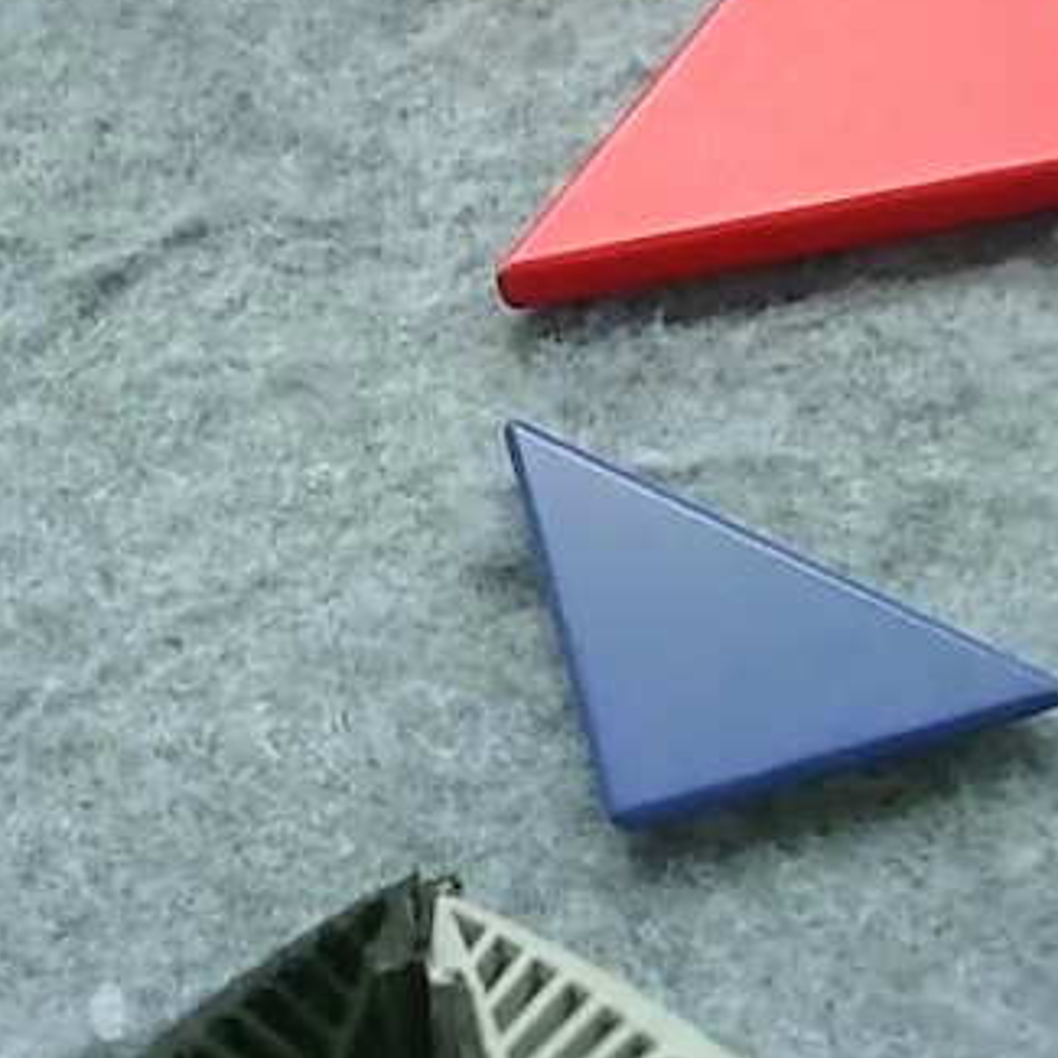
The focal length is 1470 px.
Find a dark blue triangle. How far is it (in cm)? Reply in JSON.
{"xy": [740, 672], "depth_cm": 14.9}
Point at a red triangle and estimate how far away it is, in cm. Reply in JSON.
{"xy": [883, 86], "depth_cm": 16.6}
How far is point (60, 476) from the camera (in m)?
0.18
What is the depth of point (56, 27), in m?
0.20
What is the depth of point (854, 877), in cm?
15.1
